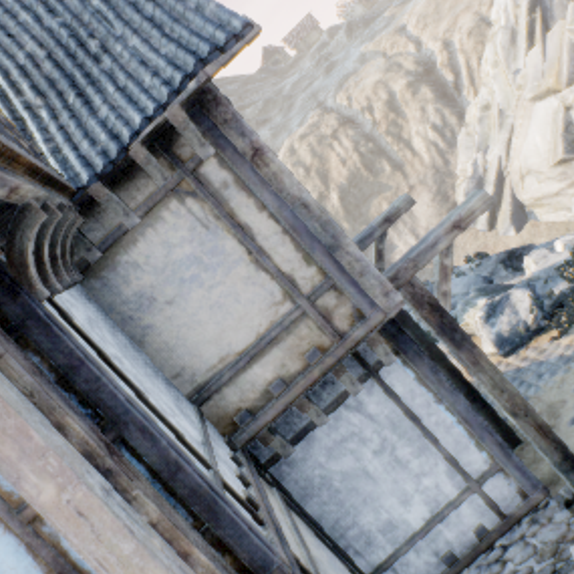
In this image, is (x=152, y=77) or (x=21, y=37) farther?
(x=21, y=37)

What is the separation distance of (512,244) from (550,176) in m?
4.42

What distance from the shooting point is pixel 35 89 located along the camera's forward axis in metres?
6.67

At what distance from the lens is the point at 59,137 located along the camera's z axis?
6.22 metres

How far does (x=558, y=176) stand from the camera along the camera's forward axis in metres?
38.0

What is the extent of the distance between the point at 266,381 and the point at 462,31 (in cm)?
5579

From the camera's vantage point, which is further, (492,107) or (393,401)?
(492,107)

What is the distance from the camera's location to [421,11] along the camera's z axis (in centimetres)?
6629

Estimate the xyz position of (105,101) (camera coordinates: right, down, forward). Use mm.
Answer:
(-1834, -1870, 6210)

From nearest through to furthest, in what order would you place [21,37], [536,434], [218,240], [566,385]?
[218,240] < [21,37] < [536,434] < [566,385]

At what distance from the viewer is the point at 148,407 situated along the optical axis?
4597 millimetres

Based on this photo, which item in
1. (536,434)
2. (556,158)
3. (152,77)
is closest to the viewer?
(152,77)

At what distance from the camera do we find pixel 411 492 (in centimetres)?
769

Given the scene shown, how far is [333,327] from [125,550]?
3.87 m

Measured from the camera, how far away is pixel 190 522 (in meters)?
4.21

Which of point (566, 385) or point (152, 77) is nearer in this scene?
point (152, 77)

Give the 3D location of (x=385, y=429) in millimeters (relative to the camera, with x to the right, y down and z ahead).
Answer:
(1068, 1590, 7555)

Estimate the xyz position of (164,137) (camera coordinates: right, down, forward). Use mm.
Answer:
(-1236, -1489, 6213)

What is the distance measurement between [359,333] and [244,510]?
2462 millimetres

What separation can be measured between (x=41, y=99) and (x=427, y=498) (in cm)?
621

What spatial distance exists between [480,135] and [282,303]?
42987mm

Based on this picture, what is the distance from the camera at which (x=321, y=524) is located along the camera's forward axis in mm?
7595

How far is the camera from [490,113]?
46.0m
